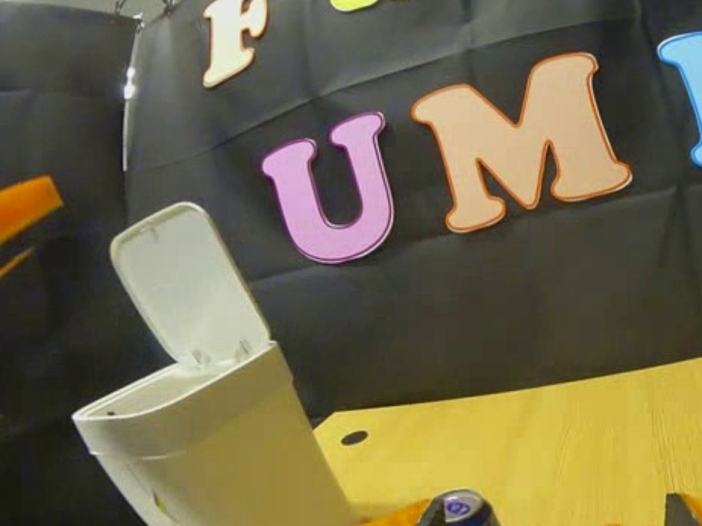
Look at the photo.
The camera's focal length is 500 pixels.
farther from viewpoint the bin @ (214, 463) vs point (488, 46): point (488, 46)
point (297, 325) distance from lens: 110.6 centimeters
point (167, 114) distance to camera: 125.0 centimeters
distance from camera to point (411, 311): 97.7 centimeters
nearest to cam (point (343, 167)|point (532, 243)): point (532, 243)
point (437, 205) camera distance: 93.0 centimeters
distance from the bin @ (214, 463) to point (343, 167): 73.2 centimeters
